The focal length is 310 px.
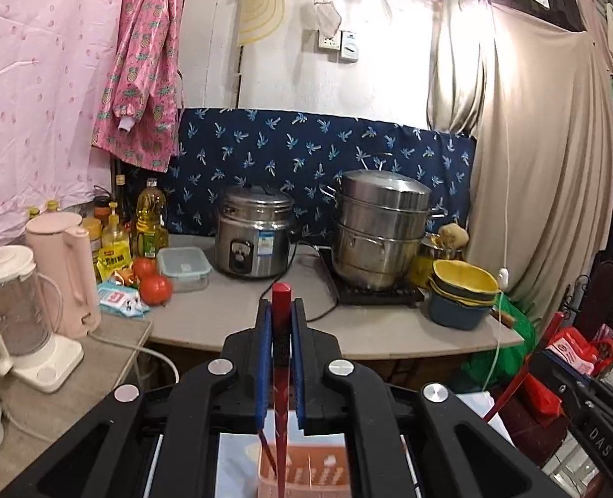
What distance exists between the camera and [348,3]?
95.5cm

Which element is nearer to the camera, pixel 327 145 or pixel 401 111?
pixel 327 145

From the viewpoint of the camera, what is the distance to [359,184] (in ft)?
2.633

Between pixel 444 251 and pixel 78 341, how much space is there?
1.083m

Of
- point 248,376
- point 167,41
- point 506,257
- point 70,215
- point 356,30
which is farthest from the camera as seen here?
point 506,257

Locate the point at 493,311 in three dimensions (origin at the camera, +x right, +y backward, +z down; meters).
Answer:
(0.639, -0.889, 0.220)

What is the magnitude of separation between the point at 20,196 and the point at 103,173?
1.229 ft

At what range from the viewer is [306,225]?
3.964ft

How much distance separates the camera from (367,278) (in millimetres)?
868

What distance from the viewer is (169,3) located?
0.718 metres

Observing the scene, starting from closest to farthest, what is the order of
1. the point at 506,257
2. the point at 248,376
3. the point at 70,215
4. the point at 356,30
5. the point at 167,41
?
the point at 248,376 < the point at 70,215 < the point at 167,41 < the point at 356,30 < the point at 506,257

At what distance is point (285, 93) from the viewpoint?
1.078 m

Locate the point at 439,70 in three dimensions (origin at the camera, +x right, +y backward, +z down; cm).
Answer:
(56.3, -101.5, -71.3)

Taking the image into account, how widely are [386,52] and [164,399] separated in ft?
4.421

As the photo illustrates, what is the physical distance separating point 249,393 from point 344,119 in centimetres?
109.5

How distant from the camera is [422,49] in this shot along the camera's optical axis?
3.444 feet

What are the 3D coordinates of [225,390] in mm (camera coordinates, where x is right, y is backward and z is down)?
(-20, -72, 37)

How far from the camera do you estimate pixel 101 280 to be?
69.9cm

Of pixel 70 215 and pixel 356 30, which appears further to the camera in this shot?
pixel 356 30

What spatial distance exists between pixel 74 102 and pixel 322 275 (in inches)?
39.24

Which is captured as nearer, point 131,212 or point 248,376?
point 248,376

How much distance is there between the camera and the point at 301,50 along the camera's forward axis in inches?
40.13

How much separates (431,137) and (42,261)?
4.154ft
